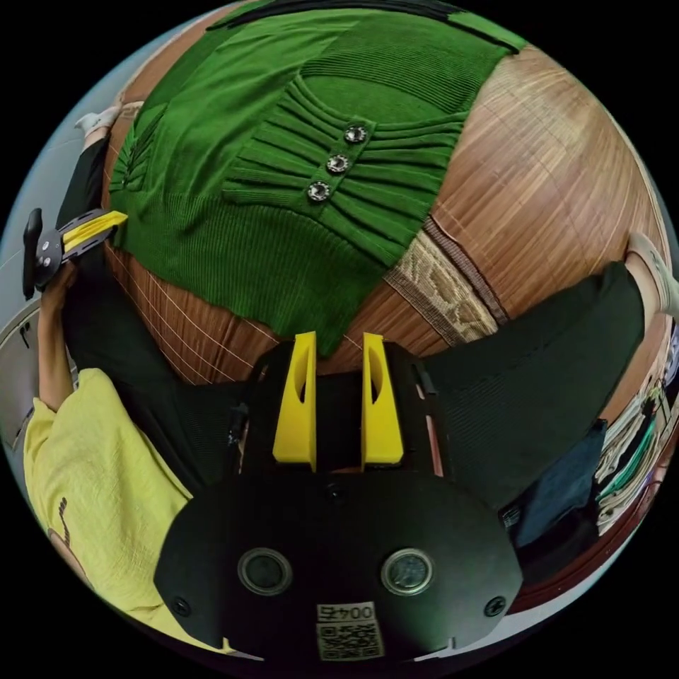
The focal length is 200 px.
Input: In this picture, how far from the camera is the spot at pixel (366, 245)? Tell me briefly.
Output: About 12.9 centimeters.
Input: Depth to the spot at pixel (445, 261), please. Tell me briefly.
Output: 13.9 centimeters from the camera.
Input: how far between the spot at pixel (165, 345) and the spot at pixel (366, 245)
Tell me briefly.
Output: 35.9 centimeters or so.
